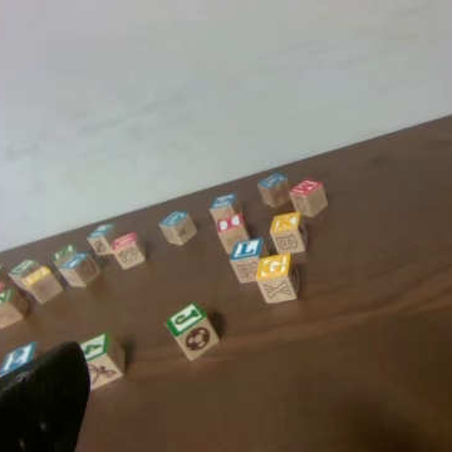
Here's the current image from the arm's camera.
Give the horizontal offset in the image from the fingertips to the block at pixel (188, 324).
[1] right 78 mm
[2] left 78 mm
[2] left 78 mm
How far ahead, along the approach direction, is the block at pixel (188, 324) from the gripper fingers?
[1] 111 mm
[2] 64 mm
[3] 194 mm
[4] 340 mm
[3] 194 mm
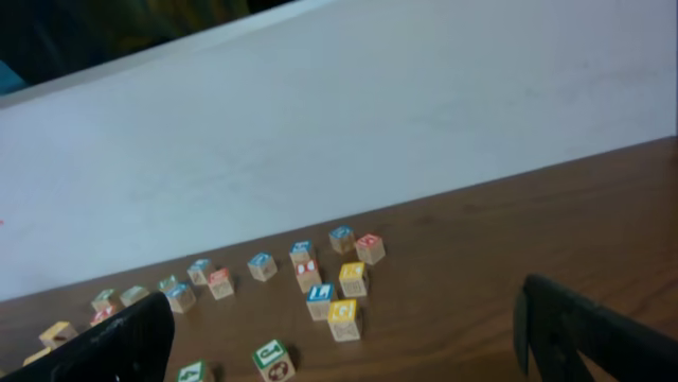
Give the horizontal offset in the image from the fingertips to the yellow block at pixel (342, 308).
Right 6 mm
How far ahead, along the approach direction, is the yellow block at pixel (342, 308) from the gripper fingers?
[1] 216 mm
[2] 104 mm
[1] 216 mm
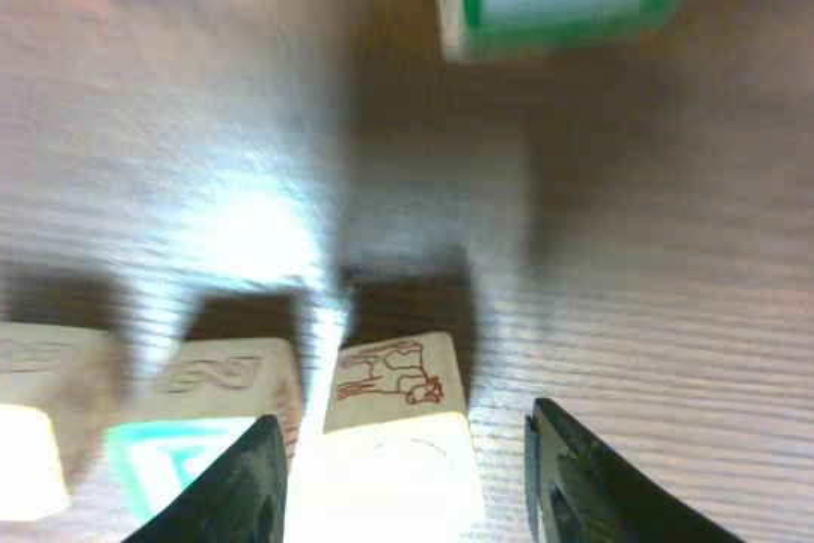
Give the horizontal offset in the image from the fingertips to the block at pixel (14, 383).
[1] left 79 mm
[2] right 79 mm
[1] left 79 mm
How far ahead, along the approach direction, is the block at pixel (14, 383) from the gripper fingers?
10 mm
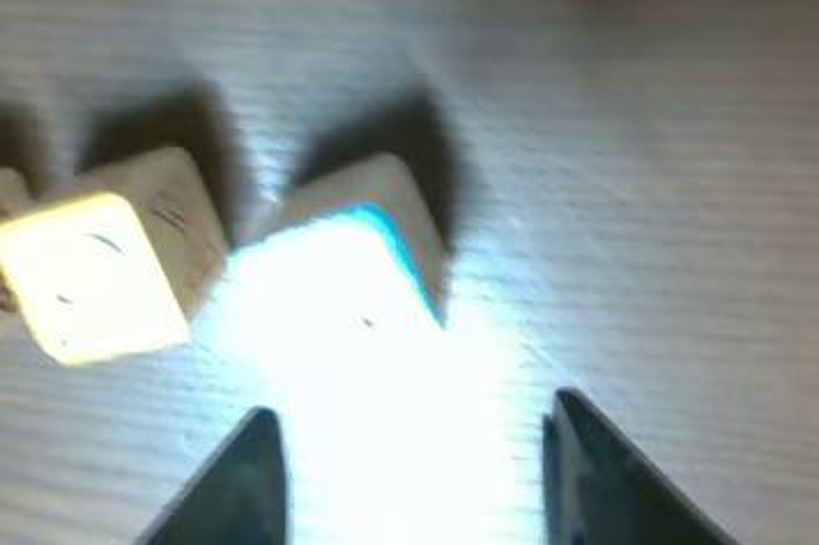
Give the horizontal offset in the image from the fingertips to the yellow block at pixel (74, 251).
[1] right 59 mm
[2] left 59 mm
[2] left 59 mm
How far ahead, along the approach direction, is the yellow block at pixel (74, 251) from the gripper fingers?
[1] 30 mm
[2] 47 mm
[2] 47 mm
